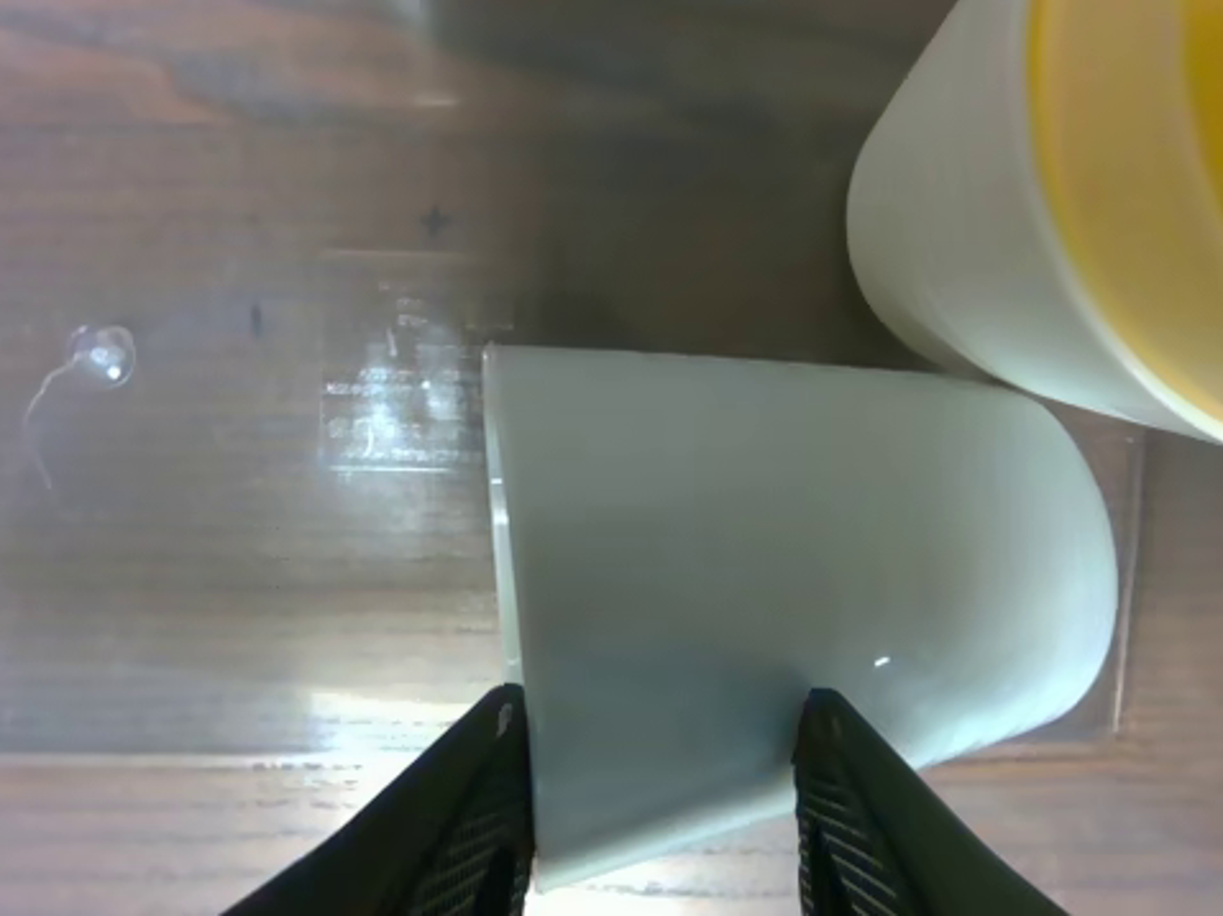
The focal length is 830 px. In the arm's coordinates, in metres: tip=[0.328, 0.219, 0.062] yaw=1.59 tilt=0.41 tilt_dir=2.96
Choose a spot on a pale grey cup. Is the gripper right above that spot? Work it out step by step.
Pale grey cup: pixel (796, 584)
Spot straight below the gripper: (658, 756)
Offset right in the picture ≈ 0.017 m
Offset up in the picture ≈ 0.018 m
Picture right, in the arm's axes = (cos(yaw), sin(yaw)) = (cos(1.59), sin(1.59)) = (-0.019, 1.000)
Picture up, in the arm's axes = (-sin(yaw), cos(yaw)) = (-1.000, -0.019)
Move = offset right · picture right + offset up · picture up = 0.017 · (-0.019, 1.000) + 0.018 · (-1.000, -0.019) = (-0.018, 0.017) m
Target = tip + move = (0.328, 0.219) + (-0.018, 0.017) = (0.310, 0.236) m
Length of the move = √((-0.018)² + 0.017²) = 0.025 m
Lined up (within 0.02 m)? 0.025 ≥ 0.02, so no
